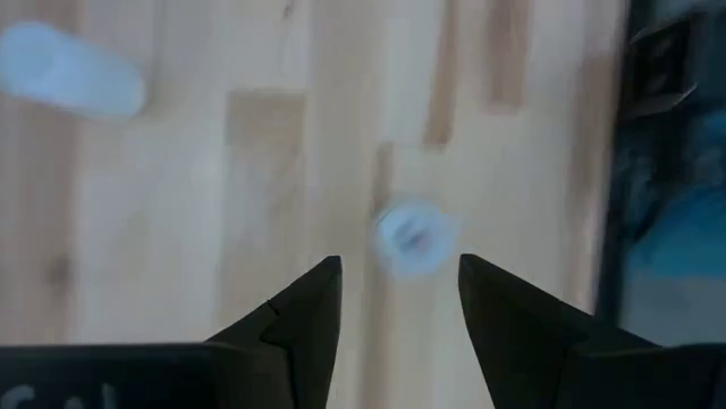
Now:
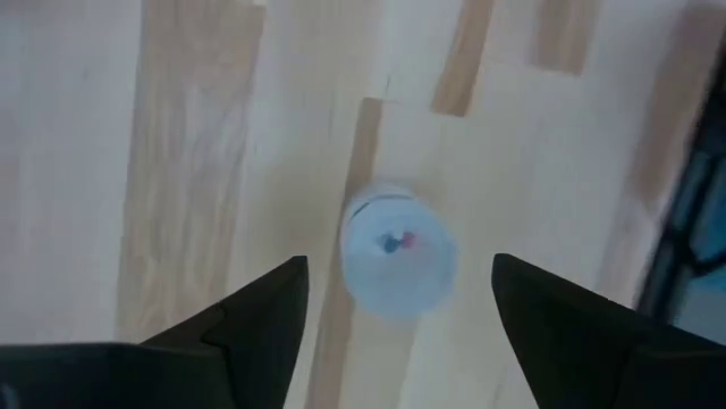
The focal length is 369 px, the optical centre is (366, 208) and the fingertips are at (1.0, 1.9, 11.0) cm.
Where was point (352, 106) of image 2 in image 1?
[370, 150]
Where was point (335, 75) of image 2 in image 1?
[356, 130]
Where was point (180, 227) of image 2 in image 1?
[259, 245]
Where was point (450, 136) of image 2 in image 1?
[441, 166]
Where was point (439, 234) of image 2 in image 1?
[442, 236]
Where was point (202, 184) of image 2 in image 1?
[272, 214]
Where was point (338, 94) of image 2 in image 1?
[360, 143]
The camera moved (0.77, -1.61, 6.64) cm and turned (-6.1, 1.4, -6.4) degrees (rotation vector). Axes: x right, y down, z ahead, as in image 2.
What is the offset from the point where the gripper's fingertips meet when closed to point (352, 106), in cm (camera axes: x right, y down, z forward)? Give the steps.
Same point in image 1: (370, 150)
Lens distortion: small
Without the rotation = (370, 150) rotated by (6.1, -1.4, 6.4) degrees = (370, 109)
Shift in x = 370 - 352 = 18 px
Pixels from centre = 370 - 366 = 4 px
Depth = (focal length · move right - pixels from centre · move ahead) / shift = (369 · 0.77 - 4 · 6.64) / 18 = (284.13 - 26.56) / 18 = 257.57 / 18 = 14.3 cm
Right of the camera = (x - centre x) · depth / focal length = (352 - 366) · 14.3 / 369 = -0.5 cm
Down from the camera = (y - centre y) · depth / focal length = (106 - 208) · 14.3 / 369 = -4.0 cm
Offset = (right, down, depth) - fingertips = (-0.5, -4.0, 14.3) - (1.0, 1.9, 11.0) = (-1.5, -5.9, 3.3) cm
Between the fingers? no
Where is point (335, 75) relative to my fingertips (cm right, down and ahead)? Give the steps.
Same point in image 1: (356, 130)
Lens distortion: small
Without the rotation = (356, 130) rotated by (6.1, -1.4, 6.4) degrees = (358, 87)
Shift in x = 358 - 335 = 23 px
Pixels from centre = 358 - 366 = -8 px
Depth = (focal length · move right - pixels from centre · move ahead) / shift = (369 · 0.77 - (-8) · 6.64) / 23 = (284.13 - (-53.12)) / 23 = 337.25 / 23 = 14.7 cm
Right of the camera = (x - centre x) · depth / focal length = (335 - 366) · 14.7 / 369 = -1.2 cm
Down from the camera = (y - centre y) · depth / focal length = (75 - 208) · 14.7 / 369 = -5.3 cm
Offset = (right, down, depth) - fingertips = (-1.2, -5.3, 14.7) - (1.0, 1.9, 11.0) = (-2.2, -7.2, 3.7) cm
Between the fingers? no
